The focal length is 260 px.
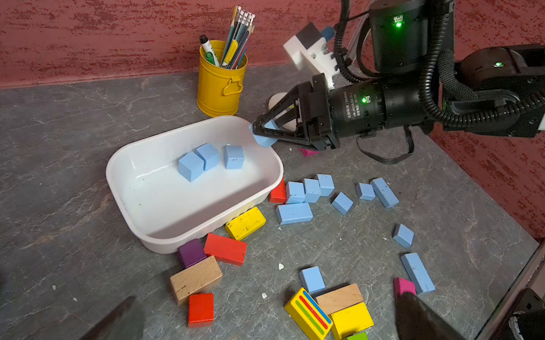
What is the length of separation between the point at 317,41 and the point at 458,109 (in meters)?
0.170

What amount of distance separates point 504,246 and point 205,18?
803mm

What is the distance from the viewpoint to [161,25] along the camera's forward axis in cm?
51.7

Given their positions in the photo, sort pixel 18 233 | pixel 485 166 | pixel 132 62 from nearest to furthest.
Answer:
pixel 18 233
pixel 132 62
pixel 485 166

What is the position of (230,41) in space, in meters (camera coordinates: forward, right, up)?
(0.483, -0.080, 0.231)

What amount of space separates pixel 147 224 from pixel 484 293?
0.595 metres

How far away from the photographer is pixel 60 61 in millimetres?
477

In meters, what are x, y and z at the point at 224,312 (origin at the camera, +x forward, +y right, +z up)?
(0.343, -0.064, -0.176)

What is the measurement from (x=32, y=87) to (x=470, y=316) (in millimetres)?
866

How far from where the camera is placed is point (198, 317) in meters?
0.307

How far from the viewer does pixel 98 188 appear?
0.389 meters

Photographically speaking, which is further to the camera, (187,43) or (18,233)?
(187,43)

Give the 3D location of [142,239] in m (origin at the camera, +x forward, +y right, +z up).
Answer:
(0.307, -0.155, -0.077)

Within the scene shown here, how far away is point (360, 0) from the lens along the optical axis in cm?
76.9

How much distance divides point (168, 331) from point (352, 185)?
1.331 ft

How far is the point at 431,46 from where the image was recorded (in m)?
0.221

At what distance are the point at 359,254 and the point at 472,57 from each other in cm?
31.7

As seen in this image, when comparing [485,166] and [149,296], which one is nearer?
[149,296]

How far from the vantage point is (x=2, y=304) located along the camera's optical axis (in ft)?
0.939

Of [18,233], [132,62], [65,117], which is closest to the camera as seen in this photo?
[18,233]

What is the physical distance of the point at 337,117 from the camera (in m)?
0.287

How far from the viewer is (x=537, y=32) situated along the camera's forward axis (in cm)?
54.7

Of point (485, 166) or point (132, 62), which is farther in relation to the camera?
point (485, 166)
